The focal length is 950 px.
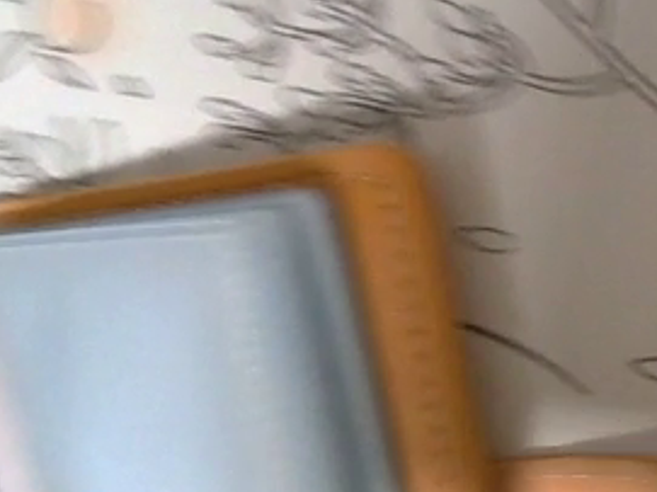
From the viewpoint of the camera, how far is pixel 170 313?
0.115 m

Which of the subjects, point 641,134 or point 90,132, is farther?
point 90,132

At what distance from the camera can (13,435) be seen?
0.440 feet

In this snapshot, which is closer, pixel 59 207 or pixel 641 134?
pixel 641 134

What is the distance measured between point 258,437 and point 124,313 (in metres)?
0.022

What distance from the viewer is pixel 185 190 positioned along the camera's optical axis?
0.123 meters

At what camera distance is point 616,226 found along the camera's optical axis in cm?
10.5

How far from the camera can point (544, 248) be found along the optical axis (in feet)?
0.356

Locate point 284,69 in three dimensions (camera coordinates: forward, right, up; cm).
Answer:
(11.5, -0.5, 2.1)

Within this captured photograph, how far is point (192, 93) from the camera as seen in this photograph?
120 mm

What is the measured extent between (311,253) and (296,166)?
1.3cm

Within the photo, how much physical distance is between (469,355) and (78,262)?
4.8 cm

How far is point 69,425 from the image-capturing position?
129mm

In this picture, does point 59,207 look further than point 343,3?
Yes

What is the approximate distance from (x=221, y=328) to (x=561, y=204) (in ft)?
0.135

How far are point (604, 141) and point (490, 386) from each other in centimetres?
3.3

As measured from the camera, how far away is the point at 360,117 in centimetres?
11.3

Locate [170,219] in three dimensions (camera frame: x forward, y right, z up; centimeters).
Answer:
(11.3, -1.7, 0.3)

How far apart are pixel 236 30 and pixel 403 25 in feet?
0.068

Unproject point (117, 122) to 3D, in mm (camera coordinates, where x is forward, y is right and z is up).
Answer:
(125, -26, 15)

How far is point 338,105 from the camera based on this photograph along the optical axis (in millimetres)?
114
